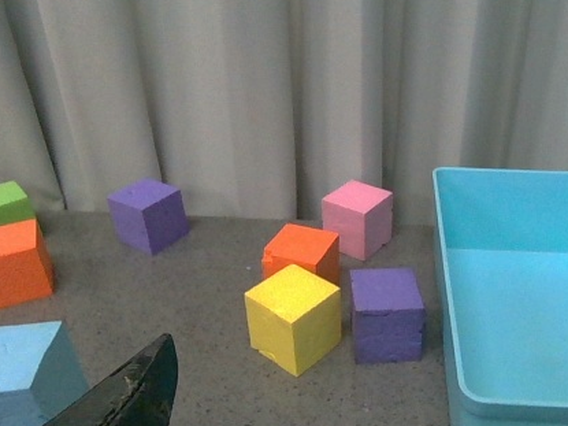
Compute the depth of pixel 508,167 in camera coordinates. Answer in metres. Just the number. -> 0.683
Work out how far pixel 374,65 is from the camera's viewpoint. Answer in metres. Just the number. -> 0.612
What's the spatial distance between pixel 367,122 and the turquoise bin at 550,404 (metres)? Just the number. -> 0.415
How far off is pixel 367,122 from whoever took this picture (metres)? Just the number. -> 0.642
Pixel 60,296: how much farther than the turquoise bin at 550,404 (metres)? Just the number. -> 0.305
